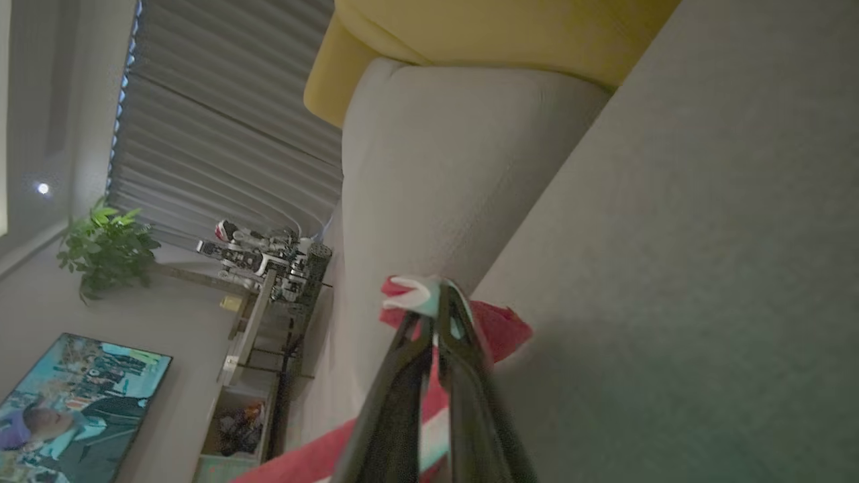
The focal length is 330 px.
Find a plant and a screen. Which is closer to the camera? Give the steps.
Plant: pixel (104, 244), depth ≈ 264.7 cm
Screen: pixel (74, 402), depth ≈ 189.6 cm
Compare the depths: 189.6 < 264.7
Closer: screen
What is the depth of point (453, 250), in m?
0.44
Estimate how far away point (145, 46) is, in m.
2.63
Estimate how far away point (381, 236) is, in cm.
63.2
